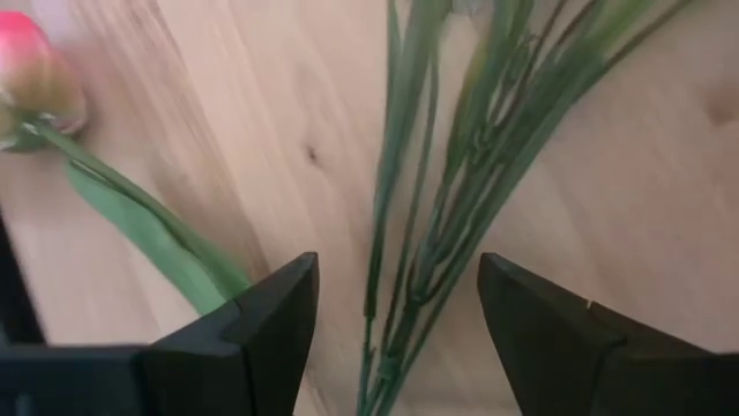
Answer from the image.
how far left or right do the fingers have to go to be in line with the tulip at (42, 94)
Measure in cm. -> left: 11.7 centimetres
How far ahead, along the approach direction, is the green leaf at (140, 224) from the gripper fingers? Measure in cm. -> 1.2 centimetres
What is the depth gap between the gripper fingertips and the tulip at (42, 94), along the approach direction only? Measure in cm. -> 3.0 centimetres
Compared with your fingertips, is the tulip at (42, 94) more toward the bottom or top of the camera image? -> top
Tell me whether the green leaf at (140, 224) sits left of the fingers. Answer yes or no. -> yes
